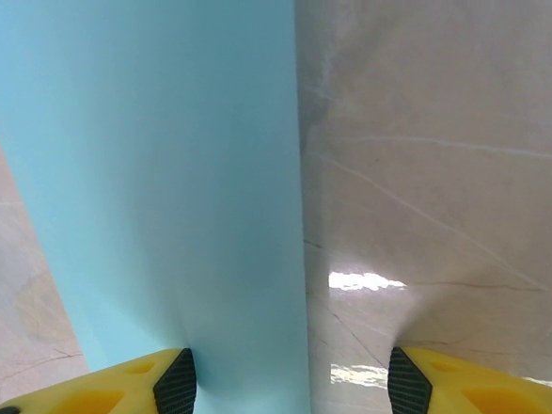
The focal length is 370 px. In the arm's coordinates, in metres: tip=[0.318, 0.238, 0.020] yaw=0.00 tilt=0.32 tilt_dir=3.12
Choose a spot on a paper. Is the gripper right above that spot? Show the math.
Paper: pixel (158, 188)
Where the gripper would land: (300, 343)
Offset right in the picture ≈ -0.035 m
Offset up in the picture ≈ 0.042 m
Picture right, in the arm's axes = (cos(yaw), sin(yaw)) = (cos(0.00), sin(0.00)) = (1.000, 0.000)
Picture up, in the arm's axes = (-sin(yaw), cos(yaw)) = (0.000, 1.000)
Move = offset right · picture right + offset up · picture up = -0.035 · (1.000, 0.000) + 0.042 · (0.000, 1.000) = (-0.035, 0.042) m
Target = tip + move = (0.318, 0.238) + (-0.035, 0.042) = (0.283, 0.280) m
Distance to move = √((-0.035)² + 0.042²) = 0.055 m
Lined up (within 0.02 m)? 0.055 ≥ 0.02, so no
